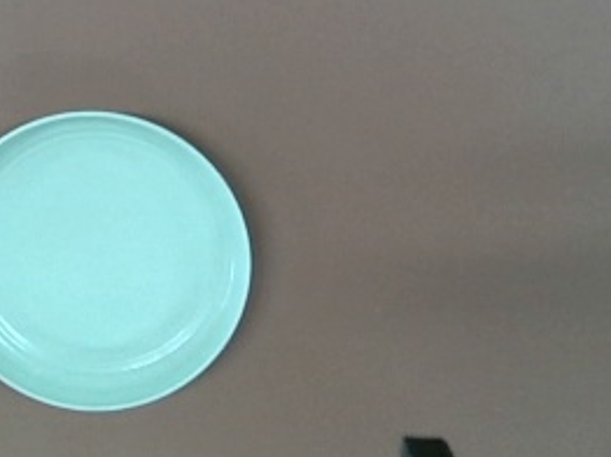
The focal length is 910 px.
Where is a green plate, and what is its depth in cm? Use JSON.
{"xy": [96, 257], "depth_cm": 58.9}
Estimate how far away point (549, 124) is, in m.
0.575
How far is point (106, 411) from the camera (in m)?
0.613
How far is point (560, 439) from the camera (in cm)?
61.2
